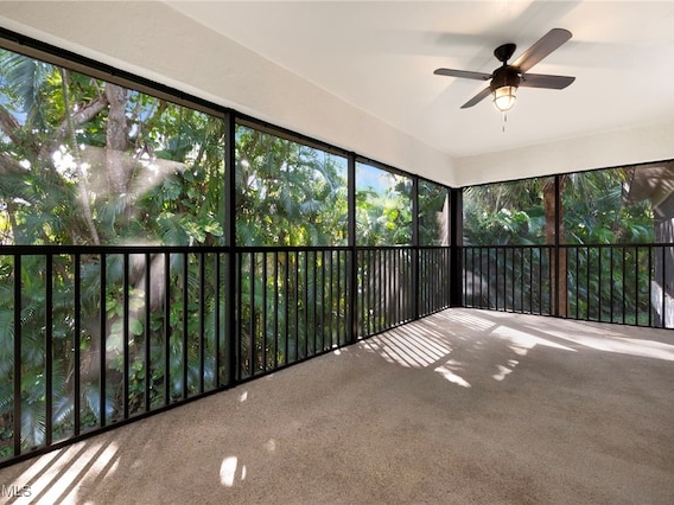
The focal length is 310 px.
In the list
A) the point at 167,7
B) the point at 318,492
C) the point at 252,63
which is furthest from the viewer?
the point at 252,63

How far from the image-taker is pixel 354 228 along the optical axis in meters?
3.16

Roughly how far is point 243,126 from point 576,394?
2920mm

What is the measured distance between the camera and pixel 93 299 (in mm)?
2460

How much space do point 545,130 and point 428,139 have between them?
1.35 metres

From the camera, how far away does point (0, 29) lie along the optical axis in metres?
1.35

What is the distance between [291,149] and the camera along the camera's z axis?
390 cm

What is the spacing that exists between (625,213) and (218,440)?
842cm

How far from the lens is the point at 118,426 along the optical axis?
1603mm

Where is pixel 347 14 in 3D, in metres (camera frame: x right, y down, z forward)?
(0.06, -1.44, 1.89)

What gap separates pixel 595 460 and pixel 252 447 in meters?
1.51

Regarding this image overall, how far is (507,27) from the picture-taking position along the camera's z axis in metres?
2.01

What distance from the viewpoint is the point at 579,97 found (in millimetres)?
3009

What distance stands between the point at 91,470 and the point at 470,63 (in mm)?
3345

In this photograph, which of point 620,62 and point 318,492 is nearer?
point 318,492

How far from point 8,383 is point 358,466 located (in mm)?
2496

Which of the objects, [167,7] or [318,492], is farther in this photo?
[167,7]

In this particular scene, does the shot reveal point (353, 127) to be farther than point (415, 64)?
Yes

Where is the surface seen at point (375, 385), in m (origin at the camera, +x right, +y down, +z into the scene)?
(0.26, 0.91, 2.13)

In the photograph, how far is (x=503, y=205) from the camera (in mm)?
6717

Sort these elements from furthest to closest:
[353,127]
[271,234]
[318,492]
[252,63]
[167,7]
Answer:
1. [271,234]
2. [353,127]
3. [252,63]
4. [167,7]
5. [318,492]

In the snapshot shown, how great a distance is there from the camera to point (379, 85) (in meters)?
2.75

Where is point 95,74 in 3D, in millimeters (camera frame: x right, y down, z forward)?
(-1329, -982, 1680)
